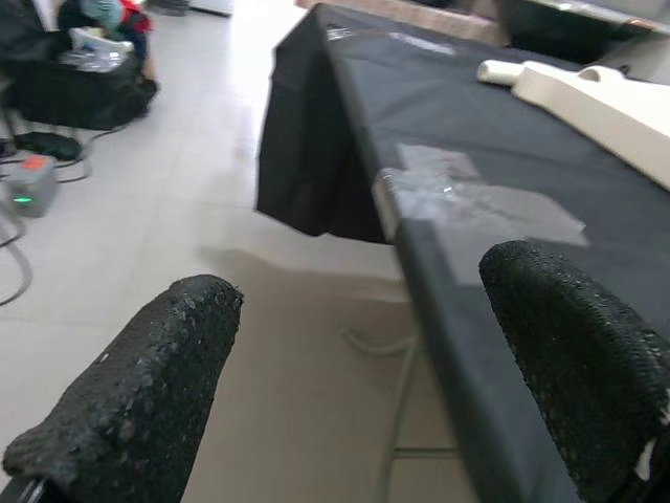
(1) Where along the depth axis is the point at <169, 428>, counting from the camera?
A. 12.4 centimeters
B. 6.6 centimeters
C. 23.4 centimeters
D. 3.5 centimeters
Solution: B
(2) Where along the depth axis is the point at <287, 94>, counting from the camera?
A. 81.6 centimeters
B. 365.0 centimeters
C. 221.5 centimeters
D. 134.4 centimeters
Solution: A
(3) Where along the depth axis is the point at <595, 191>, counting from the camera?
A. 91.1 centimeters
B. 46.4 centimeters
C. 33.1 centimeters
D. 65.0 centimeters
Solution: C
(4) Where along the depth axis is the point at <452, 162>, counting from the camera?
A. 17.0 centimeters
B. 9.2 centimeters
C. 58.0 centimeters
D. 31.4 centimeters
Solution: D
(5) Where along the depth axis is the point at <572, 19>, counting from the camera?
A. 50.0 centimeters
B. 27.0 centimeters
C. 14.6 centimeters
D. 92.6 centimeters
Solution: D
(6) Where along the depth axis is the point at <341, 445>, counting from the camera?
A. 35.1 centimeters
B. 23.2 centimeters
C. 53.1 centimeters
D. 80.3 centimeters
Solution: D
